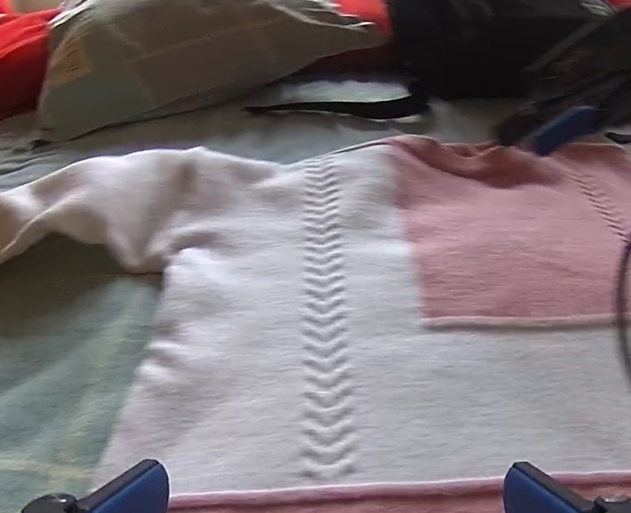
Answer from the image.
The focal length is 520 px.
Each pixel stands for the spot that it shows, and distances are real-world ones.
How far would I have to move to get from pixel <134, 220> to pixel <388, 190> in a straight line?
180 millimeters

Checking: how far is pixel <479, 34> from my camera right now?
537 millimeters

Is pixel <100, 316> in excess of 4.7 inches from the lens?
Yes

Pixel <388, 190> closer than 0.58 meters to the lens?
Yes

